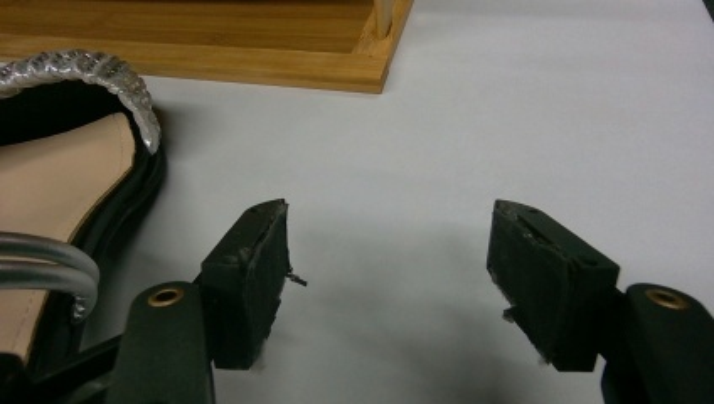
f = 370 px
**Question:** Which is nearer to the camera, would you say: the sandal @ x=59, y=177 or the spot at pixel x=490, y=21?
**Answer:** The sandal @ x=59, y=177.

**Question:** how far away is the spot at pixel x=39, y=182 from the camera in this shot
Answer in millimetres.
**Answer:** 153 mm.

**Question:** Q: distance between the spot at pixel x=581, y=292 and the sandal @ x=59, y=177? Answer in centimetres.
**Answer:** 18.9 cm.

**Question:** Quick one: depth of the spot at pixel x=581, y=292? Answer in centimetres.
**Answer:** 6.5 cm.

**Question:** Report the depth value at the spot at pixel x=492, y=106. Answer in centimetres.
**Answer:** 17.5 cm.

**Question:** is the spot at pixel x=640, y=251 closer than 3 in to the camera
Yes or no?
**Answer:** No.

